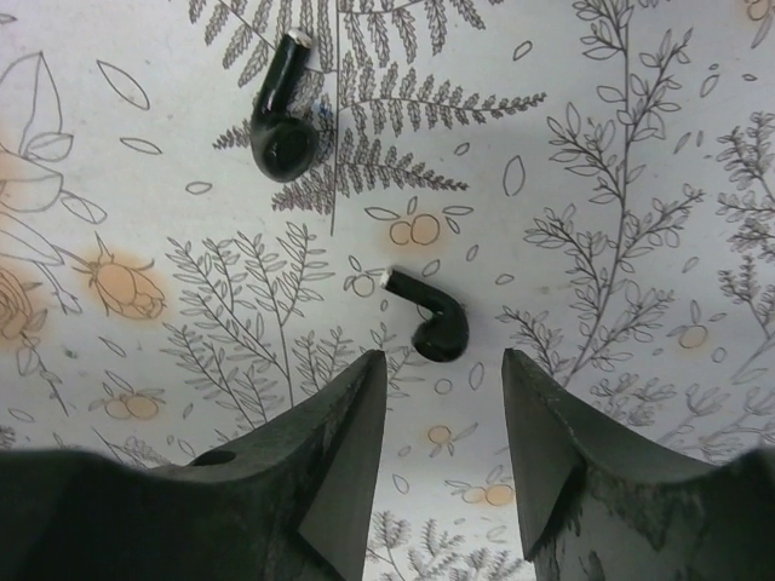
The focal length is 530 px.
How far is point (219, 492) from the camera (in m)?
0.04
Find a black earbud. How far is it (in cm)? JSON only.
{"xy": [285, 138], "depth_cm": 10.8}
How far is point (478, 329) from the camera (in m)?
0.16
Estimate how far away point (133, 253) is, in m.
0.14
